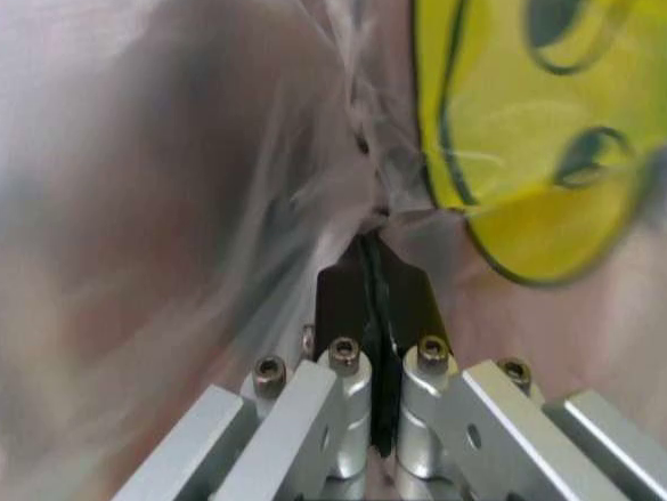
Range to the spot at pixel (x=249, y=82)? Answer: 12.2 centimetres
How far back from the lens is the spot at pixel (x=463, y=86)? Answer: 13.1 centimetres
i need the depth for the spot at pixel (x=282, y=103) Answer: 12.6 centimetres
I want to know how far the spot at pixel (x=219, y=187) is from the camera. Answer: 12.6 centimetres
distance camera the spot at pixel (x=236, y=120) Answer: 12.3 centimetres
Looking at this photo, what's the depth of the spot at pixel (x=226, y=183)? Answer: 12.7 centimetres
